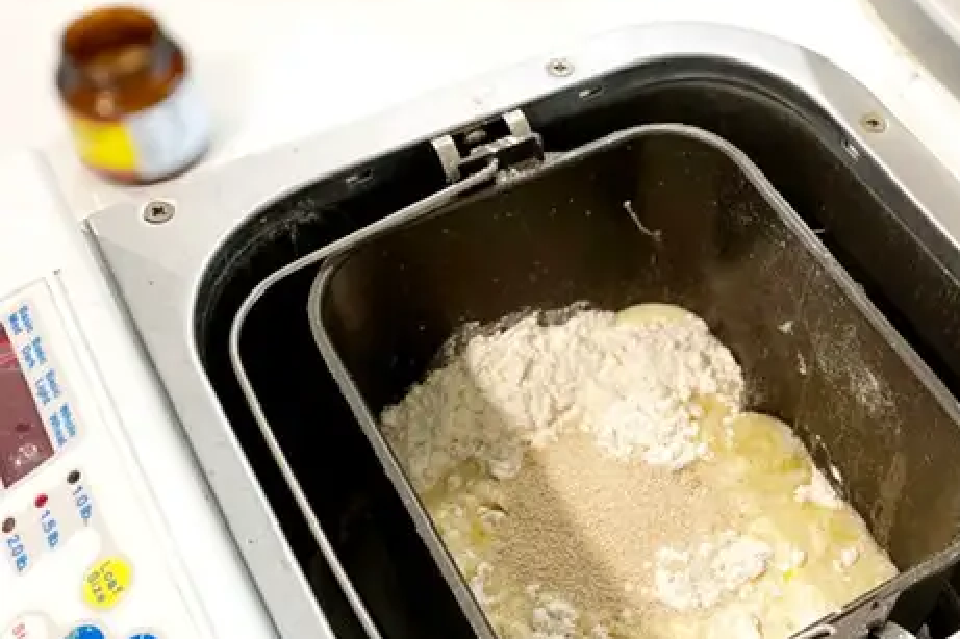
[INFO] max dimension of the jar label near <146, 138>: 0.049 m.
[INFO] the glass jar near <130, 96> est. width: 0.048 m.
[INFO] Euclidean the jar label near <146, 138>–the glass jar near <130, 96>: 0.021 m.
